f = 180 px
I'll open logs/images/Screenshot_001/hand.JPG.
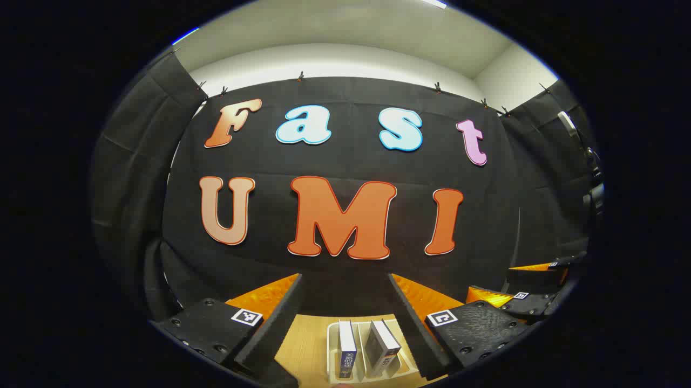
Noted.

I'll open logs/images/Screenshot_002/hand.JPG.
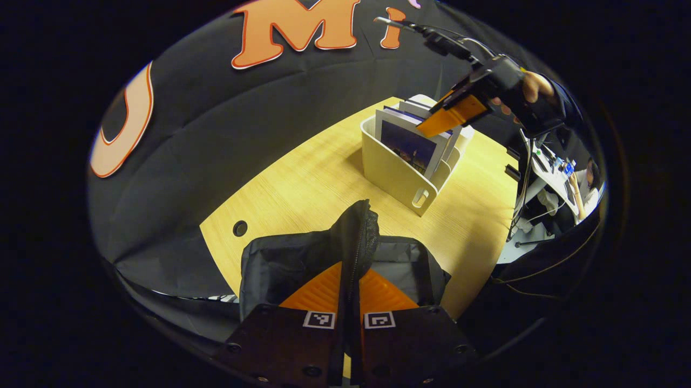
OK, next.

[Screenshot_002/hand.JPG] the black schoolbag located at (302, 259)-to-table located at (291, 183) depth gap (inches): 7.5
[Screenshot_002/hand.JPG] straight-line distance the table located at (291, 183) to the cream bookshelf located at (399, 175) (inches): 12.8
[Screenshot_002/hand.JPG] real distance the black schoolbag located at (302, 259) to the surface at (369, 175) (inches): 12.1
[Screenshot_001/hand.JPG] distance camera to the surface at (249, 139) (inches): 24.3
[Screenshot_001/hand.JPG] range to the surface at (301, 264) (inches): 23.1
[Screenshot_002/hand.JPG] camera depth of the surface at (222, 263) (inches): 15.2
